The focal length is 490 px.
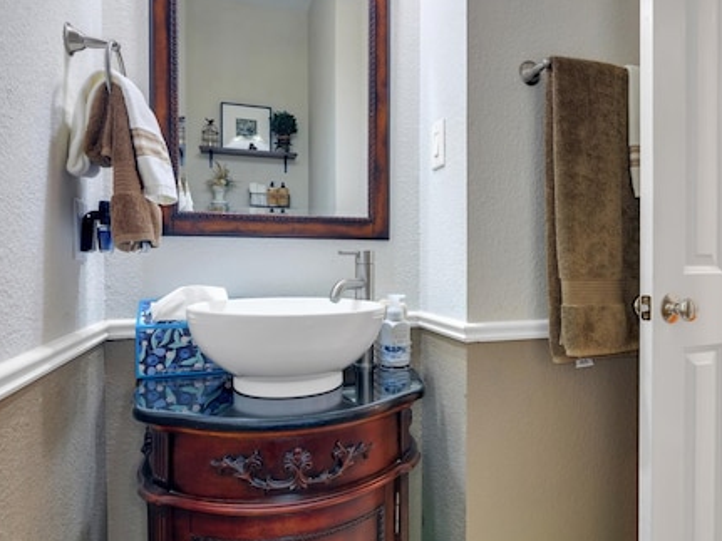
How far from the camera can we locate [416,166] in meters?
1.52

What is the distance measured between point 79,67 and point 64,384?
0.68m

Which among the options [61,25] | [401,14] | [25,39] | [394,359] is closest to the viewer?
[25,39]

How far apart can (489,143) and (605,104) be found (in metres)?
0.32

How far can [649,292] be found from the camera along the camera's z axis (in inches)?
40.6

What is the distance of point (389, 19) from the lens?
4.88 ft

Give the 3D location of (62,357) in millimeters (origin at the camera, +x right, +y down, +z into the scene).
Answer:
(-537, 158, 974)

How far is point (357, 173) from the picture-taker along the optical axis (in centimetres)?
150

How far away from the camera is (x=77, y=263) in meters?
1.14

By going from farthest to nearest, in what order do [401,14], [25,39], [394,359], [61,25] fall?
[401,14]
[394,359]
[61,25]
[25,39]

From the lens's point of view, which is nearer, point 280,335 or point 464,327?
point 280,335

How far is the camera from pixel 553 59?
115 cm

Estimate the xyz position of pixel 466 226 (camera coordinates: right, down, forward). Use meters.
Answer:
(0.27, -0.11, 1.19)

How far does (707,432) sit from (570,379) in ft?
1.12

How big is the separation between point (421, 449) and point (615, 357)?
640 millimetres

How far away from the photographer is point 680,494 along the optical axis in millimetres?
1068

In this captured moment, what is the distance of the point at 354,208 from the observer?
1496mm

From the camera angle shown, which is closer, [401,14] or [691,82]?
[691,82]

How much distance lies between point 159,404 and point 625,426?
119 cm

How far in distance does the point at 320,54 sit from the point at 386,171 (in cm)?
40

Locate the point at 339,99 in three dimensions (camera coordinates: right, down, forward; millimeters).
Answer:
(-59, -523, 1493)

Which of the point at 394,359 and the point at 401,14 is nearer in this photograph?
the point at 394,359

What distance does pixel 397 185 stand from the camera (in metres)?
1.52
